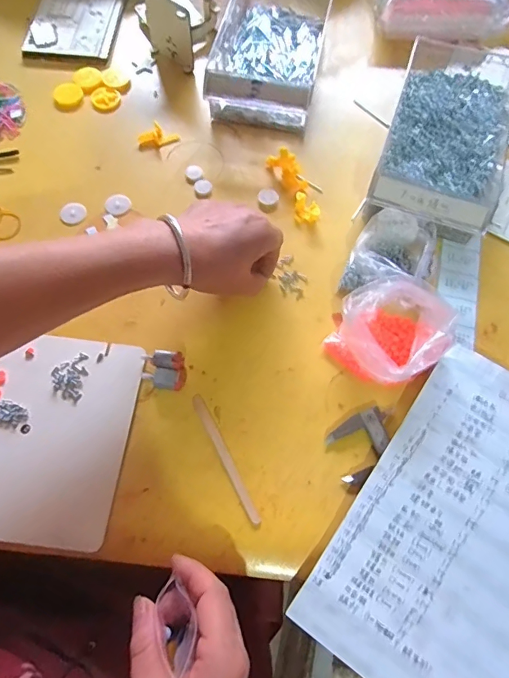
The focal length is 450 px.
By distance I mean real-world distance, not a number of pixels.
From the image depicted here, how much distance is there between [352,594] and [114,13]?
2.492ft

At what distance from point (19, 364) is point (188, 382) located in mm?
157

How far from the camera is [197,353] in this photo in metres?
0.43

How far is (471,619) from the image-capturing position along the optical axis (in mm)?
337

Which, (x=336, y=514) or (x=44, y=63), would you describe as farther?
(x=44, y=63)

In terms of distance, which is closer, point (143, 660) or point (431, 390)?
point (143, 660)

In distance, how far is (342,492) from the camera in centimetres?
37.9

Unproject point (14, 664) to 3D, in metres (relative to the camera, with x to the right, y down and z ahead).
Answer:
(-0.171, 0.232, 0.316)

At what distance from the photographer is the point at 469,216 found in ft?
1.44

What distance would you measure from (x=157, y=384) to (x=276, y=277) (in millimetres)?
163

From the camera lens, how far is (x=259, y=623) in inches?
18.94

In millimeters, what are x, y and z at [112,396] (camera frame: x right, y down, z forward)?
(-129, 53, 408)

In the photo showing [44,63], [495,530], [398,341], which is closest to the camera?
[495,530]

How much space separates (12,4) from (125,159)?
1.065 feet

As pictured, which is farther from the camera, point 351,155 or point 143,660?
point 351,155

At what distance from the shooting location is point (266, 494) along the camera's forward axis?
376 millimetres

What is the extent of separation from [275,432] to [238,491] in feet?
0.20

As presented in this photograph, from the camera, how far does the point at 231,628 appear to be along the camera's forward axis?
30.0 centimetres

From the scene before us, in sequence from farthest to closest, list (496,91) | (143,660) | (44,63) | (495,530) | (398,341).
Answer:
(44,63) > (496,91) > (398,341) > (495,530) > (143,660)

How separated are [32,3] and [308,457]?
2.345 ft

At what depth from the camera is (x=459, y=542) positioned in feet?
1.16

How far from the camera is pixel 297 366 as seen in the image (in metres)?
0.43

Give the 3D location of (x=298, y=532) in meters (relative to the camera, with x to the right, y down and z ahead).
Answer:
(0.036, 0.159, 0.364)
